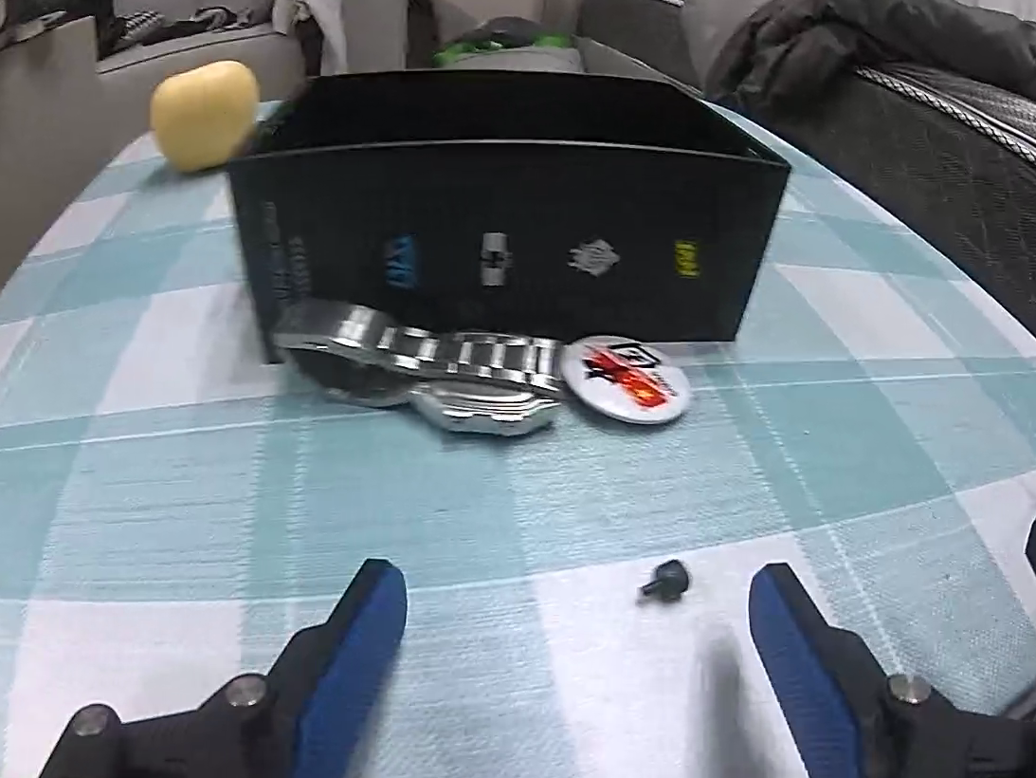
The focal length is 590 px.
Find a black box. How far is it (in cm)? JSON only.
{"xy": [498, 201], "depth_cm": 15.8}
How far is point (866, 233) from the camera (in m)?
0.332
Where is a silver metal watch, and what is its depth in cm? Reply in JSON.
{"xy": [466, 381], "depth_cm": 16.4}
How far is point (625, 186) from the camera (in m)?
0.161
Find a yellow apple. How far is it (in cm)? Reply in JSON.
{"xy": [203, 111], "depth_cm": 26.0}
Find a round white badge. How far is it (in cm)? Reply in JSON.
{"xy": [619, 377], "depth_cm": 18.0}
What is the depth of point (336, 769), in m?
0.071
